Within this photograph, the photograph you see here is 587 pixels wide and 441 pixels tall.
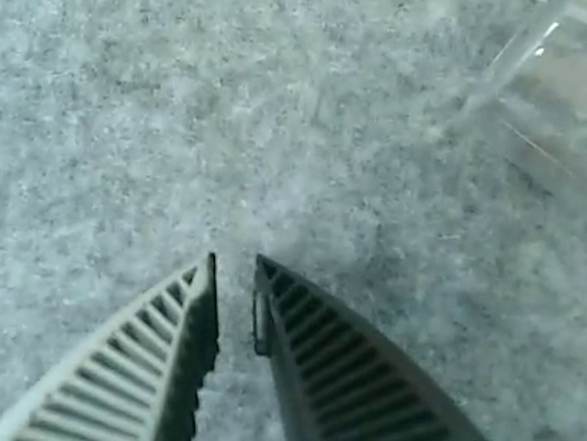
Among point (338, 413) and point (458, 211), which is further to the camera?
point (458, 211)

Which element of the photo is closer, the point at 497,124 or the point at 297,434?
the point at 297,434

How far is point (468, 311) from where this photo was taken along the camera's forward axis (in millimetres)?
142

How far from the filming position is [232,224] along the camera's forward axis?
5.59 inches

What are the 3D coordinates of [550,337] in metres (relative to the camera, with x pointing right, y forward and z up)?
(0.057, 0.142, -0.026)

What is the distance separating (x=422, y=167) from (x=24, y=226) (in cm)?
8.9

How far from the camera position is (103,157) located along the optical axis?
14.3cm

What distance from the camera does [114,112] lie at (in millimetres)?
145

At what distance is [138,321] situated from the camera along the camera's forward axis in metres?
0.111

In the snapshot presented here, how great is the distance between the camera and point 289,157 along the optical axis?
0.476ft

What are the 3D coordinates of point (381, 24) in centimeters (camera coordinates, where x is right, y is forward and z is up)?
(2.1, 15.2, 4.6)

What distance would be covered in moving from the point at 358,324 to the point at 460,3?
89 mm

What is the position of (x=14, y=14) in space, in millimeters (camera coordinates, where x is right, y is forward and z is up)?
(-64, 147, 47)

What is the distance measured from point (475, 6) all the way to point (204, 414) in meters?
0.113

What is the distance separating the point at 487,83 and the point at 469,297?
5.0 centimetres

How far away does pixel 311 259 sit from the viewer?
14.2cm

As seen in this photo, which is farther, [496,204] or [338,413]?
[496,204]

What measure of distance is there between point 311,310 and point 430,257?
0.042m

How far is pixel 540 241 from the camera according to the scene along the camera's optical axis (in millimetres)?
146

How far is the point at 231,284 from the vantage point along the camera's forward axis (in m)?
0.140
